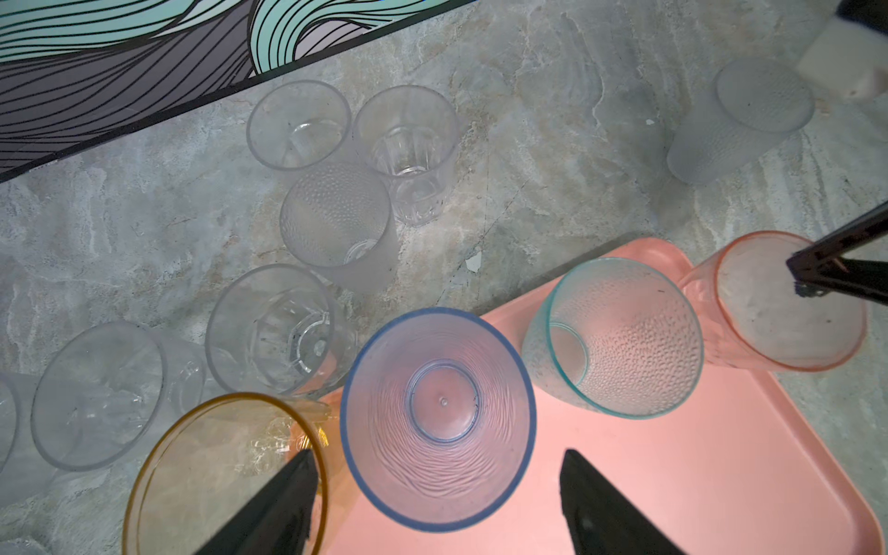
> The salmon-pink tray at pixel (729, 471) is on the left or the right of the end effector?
right
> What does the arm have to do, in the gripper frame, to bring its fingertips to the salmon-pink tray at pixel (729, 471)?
right 22.7cm, down 14.3cm, forward 9.1cm
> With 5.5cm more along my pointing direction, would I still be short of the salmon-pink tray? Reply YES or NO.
YES
